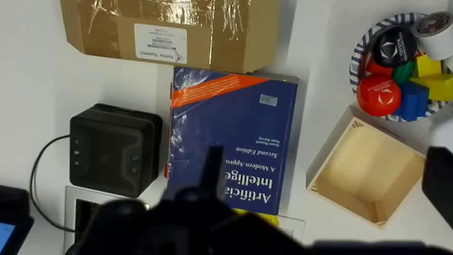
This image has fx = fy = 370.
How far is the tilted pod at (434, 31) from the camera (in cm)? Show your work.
Physical span ≈ 6.1 cm
Opposite edges: (428, 15), (446, 58)
Span in the image = √((446 - 428)² + (58 - 15)²) = 47 px
Depth = focal length · physical span / span in the image = 370 · 6.1 / 47 = 48.0 cm
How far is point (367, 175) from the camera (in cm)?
59.6
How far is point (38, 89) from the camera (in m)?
0.588
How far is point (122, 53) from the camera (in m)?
0.508
